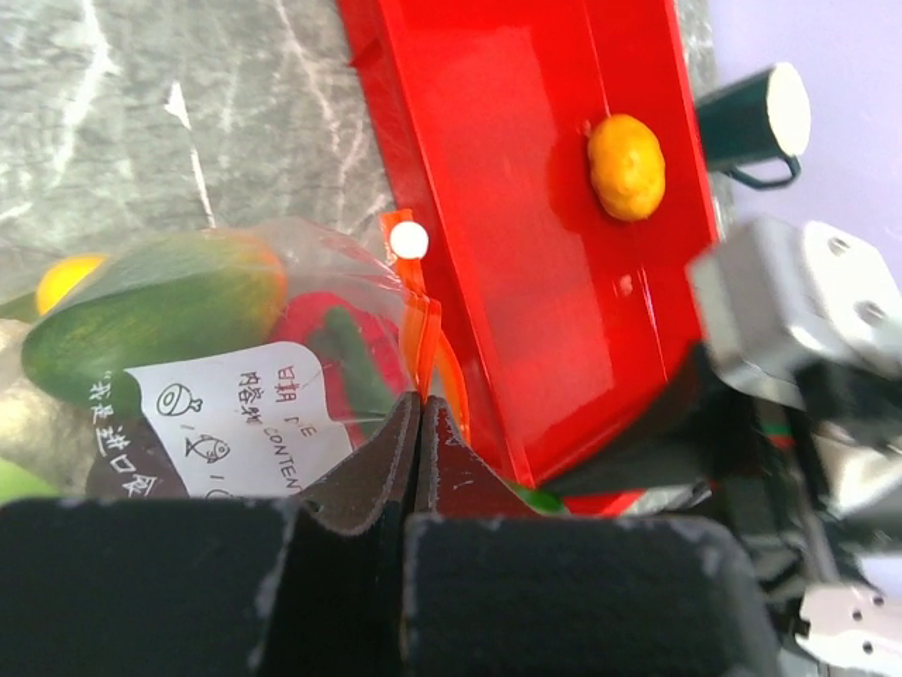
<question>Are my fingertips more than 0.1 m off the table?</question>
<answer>Yes</answer>
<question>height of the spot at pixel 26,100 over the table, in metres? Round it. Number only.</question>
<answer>0.00</answer>
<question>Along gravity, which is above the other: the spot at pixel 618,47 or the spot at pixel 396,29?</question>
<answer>spot at pixel 396,29</answer>
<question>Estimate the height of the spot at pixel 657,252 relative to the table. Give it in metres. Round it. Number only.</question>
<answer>0.03</answer>
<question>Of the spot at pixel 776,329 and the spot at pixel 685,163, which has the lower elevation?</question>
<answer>spot at pixel 685,163</answer>
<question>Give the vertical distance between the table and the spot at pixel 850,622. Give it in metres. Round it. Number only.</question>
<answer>0.18</answer>
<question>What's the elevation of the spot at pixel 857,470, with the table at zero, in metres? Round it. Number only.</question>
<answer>0.29</answer>
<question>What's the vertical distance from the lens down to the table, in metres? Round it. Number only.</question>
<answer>0.35</answer>
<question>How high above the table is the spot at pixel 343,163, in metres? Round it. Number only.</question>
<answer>0.00</answer>
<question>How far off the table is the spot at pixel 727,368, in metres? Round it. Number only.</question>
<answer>0.28</answer>
